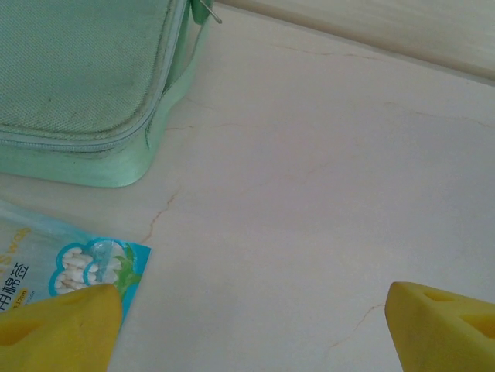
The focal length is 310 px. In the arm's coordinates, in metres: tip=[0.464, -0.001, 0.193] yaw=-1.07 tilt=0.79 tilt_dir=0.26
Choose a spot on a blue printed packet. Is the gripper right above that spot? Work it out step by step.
Blue printed packet: at (50, 259)
Where the gripper would land: (204, 291)
Offset right in the picture ≈ -0.117 m
Offset up in the picture ≈ 0.023 m
Picture right, in the arm's axes = (cos(yaw), sin(yaw)) = (cos(-1.07), sin(-1.07)) = (0.480, -0.877)
Picture up, in the arm's axes = (-sin(yaw), cos(yaw)) = (0.877, 0.480)
Move = offset right × picture right + offset up × picture up = -0.117 × (0.480, -0.877) + 0.023 × (0.877, 0.480) = (-0.036, 0.114) m
New position = tip + move = (0.464, -0.001) + (-0.036, 0.114) = (0.428, 0.113) m
Distance to move = √((-0.036)² + 0.114²) = 0.120 m
Lined up (within 0.02 m)? 0.120 ≥ 0.02, so no
